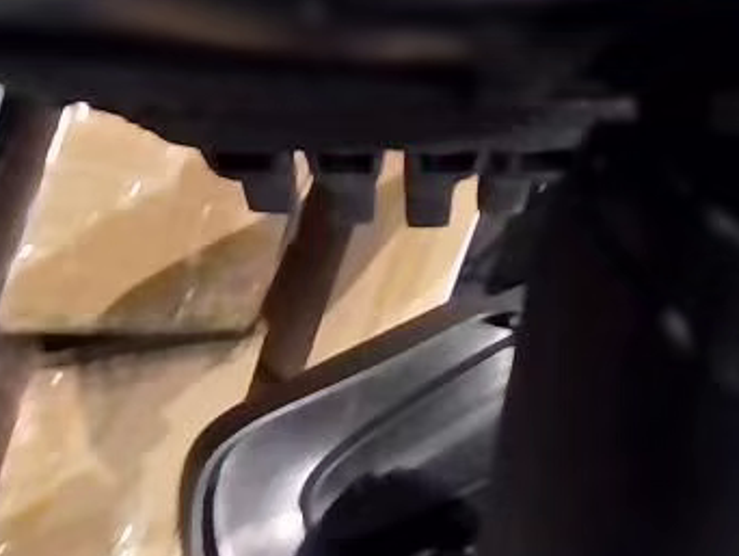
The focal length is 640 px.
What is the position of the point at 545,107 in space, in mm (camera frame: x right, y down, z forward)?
(18, -17, 64)

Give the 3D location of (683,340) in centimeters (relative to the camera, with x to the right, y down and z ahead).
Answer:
(2.8, 0.6, 5.6)

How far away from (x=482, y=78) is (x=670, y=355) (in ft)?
0.10

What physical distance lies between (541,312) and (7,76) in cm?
6.0

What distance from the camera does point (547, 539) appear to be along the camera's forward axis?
0.243ft

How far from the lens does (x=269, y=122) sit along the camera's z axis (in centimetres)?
7.8

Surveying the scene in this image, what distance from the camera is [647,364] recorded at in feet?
0.20

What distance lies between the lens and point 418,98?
0.07m

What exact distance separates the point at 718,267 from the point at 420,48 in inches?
1.22

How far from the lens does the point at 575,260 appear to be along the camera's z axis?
0.219 ft

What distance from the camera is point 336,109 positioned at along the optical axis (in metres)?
0.07

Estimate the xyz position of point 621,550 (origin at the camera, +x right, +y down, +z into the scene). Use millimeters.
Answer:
(25, 27, 65)

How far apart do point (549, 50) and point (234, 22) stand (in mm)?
26

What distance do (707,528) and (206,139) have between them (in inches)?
2.94

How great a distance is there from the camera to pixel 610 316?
2.46 inches

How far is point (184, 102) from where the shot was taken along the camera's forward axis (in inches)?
2.73

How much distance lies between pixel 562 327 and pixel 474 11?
3.5 cm

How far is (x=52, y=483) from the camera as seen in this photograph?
1.045ft
